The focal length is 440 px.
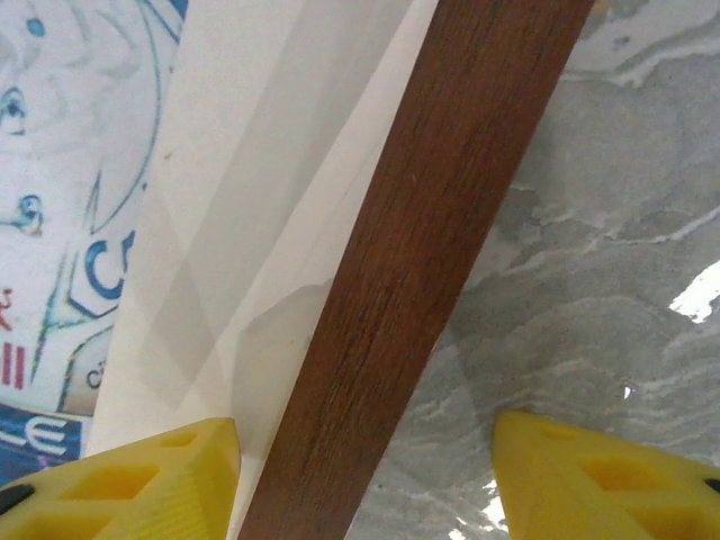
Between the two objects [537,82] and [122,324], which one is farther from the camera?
[122,324]

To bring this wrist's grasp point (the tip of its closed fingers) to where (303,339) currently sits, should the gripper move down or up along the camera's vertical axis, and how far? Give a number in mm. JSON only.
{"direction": "up", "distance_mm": 20}

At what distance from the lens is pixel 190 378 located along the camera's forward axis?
0.11 meters

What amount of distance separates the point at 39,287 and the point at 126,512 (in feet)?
0.26

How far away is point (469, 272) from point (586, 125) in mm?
34

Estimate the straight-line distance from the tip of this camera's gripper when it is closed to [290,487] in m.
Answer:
0.02

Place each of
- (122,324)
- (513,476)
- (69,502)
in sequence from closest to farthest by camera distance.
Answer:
(69,502) < (513,476) < (122,324)

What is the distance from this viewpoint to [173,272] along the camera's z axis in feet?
0.34

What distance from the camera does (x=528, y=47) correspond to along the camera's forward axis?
72 mm

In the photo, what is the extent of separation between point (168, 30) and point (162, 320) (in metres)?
0.07

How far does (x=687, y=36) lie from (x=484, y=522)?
103 mm

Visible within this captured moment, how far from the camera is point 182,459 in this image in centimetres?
7.2

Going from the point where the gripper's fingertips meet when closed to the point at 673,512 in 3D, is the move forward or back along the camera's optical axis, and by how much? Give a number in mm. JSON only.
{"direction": "back", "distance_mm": 35}

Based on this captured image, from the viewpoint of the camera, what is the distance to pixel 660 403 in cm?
8.5

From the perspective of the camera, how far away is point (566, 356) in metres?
0.09

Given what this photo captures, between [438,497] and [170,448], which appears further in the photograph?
[438,497]

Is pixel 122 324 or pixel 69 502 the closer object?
pixel 69 502

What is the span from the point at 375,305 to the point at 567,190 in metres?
0.04

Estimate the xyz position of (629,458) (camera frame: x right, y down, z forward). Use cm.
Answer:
(4.3, 3.0, 7.0)

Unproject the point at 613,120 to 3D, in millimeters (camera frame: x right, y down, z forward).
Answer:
(45, -27, 77)

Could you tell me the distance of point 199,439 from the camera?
80 mm

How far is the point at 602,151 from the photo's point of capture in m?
0.08

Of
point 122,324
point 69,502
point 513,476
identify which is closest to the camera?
point 69,502

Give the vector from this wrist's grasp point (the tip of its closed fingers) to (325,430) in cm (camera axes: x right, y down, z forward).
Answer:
(-0.9, -0.1, 0.0)

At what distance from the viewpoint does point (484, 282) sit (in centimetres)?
8.8

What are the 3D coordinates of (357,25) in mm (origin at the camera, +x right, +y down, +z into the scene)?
(-1, -47, 84)
